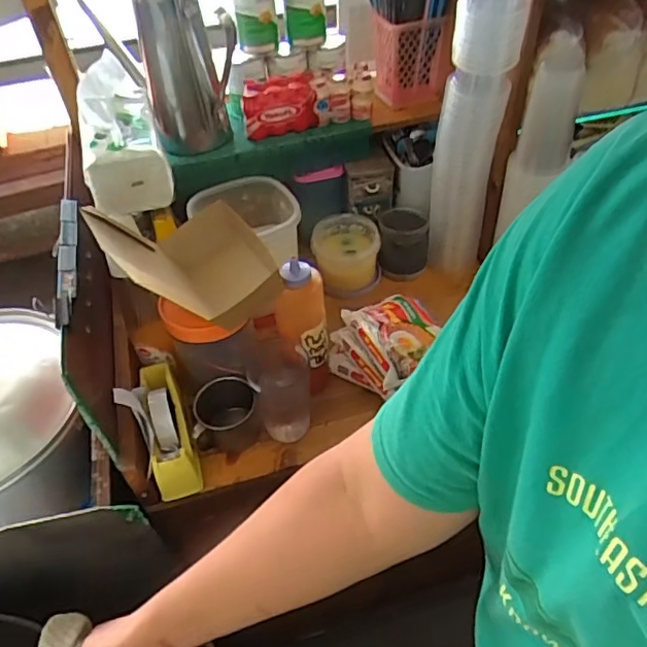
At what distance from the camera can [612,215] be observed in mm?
254

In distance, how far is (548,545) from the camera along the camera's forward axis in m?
0.31

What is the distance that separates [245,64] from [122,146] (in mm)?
352

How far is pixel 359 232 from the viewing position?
40.91 inches

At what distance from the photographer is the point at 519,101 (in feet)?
2.77

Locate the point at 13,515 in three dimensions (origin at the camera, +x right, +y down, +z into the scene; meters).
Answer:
(-0.384, 0.238, 0.722)

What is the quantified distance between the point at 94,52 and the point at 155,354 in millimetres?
605

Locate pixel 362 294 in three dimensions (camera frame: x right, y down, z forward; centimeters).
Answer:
(6.8, -5.2, 102.9)

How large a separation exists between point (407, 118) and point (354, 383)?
1.608 feet

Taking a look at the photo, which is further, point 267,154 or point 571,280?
point 267,154

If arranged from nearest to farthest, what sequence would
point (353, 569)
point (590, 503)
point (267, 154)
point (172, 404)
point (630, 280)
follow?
point (630, 280) → point (590, 503) → point (353, 569) → point (172, 404) → point (267, 154)

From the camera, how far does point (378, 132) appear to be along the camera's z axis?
3.351 ft

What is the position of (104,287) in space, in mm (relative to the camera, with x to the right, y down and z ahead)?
(-307, -50, 816)

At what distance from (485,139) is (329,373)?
1.393 ft

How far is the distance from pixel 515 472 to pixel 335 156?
31.35 inches

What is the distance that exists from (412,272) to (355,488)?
652 millimetres

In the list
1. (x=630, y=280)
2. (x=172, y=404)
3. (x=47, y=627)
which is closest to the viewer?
(x=630, y=280)

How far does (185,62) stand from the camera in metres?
1.00

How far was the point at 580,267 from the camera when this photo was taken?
264mm

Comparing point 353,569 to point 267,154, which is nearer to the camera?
point 353,569

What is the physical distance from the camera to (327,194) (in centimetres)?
105.6

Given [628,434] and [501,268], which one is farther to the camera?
[501,268]

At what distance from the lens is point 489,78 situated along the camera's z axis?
2.575 ft
